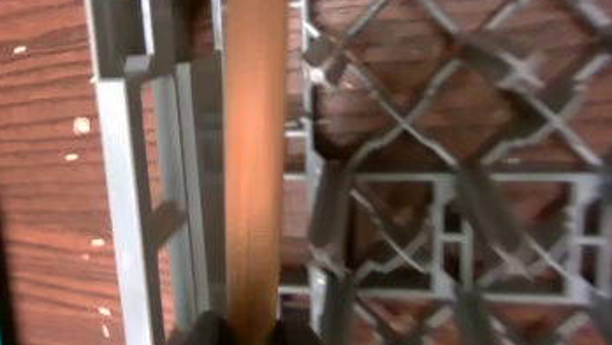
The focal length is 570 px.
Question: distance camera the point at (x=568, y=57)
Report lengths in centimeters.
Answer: The point at (x=568, y=57) sits about 23.4 cm away.

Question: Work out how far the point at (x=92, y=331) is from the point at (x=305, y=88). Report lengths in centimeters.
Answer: Close to 17.7 cm.

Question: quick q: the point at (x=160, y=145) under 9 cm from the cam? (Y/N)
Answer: N

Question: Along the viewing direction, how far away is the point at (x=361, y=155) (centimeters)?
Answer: I'd estimate 25.3 cm.

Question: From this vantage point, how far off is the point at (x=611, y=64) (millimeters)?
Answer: Roughly 231 mm.

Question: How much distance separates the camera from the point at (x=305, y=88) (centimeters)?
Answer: The point at (x=305, y=88) sits about 24.9 cm away.

